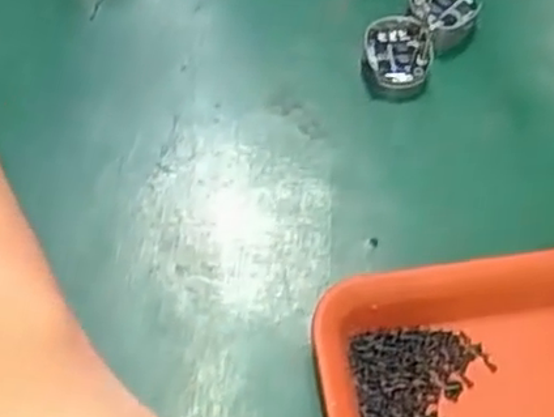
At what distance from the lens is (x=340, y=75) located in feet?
1.05

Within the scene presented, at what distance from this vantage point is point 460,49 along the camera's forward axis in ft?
1.09

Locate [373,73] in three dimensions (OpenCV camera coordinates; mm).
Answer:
(36, -50, 316)

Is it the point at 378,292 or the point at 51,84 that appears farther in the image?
the point at 51,84

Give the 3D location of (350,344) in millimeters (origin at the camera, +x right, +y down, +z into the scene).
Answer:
(23, 43, 272)

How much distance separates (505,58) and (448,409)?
0.14 metres

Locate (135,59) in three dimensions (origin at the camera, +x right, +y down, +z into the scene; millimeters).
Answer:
(-55, -58, 324)

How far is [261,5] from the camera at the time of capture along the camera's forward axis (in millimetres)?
333

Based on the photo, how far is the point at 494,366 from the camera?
275 mm

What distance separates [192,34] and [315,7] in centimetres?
5.0

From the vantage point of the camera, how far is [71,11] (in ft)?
1.10

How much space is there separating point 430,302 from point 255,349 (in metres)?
0.06

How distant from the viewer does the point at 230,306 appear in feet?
0.93

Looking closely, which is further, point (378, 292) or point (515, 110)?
point (515, 110)

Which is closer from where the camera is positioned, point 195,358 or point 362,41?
point 195,358

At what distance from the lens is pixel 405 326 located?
0.903ft

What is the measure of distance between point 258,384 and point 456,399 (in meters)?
0.06

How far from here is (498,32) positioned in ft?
1.09

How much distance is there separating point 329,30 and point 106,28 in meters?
0.09

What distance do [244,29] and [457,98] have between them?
0.09 m

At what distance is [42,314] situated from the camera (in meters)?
0.23
